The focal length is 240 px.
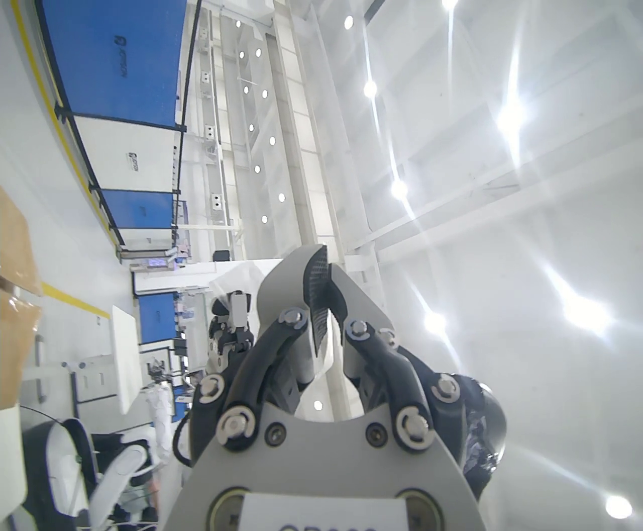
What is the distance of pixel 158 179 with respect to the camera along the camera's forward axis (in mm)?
3276

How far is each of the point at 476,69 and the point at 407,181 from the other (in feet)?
6.81

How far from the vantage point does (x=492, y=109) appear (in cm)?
375.1

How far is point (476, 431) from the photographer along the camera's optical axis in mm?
425

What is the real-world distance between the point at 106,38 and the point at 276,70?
6325 mm

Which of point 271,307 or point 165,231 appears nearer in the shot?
point 271,307

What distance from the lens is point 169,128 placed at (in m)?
2.55

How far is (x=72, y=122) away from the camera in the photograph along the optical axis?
214.2 centimetres

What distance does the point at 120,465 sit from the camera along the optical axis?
1.33 meters

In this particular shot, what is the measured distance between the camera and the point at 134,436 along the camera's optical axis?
1.49 meters

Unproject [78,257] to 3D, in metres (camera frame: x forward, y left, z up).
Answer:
(2.657, 2.961, 0.097)

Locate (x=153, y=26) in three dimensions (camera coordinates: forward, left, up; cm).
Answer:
(161.2, 131.3, 178.7)

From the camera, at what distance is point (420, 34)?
13.406ft

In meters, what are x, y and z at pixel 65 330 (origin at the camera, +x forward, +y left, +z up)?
(2.161, 2.573, -0.635)

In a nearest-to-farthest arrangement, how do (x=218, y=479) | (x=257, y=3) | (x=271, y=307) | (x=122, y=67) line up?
1. (x=218, y=479)
2. (x=271, y=307)
3. (x=122, y=67)
4. (x=257, y=3)

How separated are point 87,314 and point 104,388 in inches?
42.95

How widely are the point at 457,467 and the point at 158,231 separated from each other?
18.506 ft

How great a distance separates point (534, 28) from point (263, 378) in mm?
5681

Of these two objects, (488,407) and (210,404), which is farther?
(488,407)

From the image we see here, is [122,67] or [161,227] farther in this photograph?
[161,227]

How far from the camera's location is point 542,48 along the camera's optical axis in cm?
310.7

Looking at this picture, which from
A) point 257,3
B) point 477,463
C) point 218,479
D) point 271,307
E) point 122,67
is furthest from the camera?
point 257,3

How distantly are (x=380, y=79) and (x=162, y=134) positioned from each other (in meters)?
4.42
